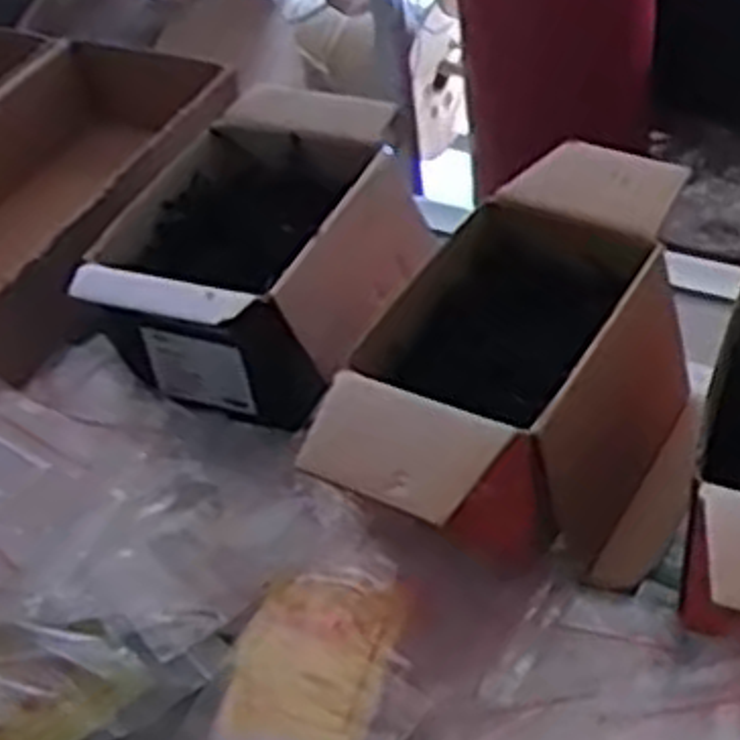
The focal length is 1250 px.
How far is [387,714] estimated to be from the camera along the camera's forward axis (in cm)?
43.4

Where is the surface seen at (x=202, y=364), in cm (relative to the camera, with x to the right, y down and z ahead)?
(-7.4, -0.2, 55.9)

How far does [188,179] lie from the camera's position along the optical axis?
2.008 feet

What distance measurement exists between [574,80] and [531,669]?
120.8 centimetres

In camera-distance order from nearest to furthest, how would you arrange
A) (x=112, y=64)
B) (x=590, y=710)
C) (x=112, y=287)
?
(x=590, y=710) < (x=112, y=287) < (x=112, y=64)

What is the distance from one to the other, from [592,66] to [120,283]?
3.690 feet

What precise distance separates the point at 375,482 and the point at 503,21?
1.148 meters

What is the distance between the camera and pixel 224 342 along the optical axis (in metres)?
0.544

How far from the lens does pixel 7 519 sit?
1.713 ft

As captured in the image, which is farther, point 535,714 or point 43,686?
point 43,686

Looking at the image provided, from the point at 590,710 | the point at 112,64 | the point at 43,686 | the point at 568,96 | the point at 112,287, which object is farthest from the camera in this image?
the point at 568,96

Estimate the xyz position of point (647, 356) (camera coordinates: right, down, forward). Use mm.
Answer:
(116, -6, 521)

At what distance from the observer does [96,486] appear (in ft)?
1.763

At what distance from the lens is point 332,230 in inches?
21.73

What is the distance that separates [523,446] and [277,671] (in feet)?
0.389

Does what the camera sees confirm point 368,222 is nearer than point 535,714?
No

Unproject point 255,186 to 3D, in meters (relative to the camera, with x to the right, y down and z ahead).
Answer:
(-0.057, -0.091, 0.619)

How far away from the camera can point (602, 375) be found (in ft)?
1.649

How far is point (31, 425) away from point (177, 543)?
0.323 feet

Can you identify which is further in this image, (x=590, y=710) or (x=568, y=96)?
(x=568, y=96)

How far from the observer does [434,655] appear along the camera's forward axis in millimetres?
457

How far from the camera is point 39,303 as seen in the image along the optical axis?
599 mm

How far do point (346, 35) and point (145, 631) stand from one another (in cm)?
174.6
